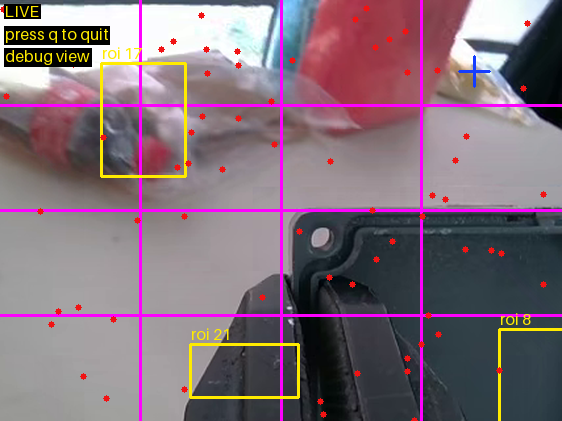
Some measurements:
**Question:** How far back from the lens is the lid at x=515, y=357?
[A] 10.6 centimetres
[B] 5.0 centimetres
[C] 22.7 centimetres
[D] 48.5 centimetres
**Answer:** A

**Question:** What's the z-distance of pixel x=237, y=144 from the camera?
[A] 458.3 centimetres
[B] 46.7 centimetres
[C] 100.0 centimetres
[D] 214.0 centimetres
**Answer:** B

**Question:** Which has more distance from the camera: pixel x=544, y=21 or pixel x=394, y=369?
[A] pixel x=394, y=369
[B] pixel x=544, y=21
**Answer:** B

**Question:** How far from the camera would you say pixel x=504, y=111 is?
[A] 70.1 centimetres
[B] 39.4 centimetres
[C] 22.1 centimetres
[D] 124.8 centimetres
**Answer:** A

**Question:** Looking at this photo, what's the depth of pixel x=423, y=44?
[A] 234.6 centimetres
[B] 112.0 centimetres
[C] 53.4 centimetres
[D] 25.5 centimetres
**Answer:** C

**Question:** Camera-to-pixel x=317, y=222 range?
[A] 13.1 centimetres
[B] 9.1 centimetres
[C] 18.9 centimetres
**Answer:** B

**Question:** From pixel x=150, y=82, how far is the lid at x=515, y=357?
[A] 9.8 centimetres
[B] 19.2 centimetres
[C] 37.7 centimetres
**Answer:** C

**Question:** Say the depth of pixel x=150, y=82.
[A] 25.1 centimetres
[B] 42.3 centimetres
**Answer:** B

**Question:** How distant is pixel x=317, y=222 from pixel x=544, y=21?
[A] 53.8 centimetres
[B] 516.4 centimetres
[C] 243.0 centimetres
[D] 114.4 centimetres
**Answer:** D

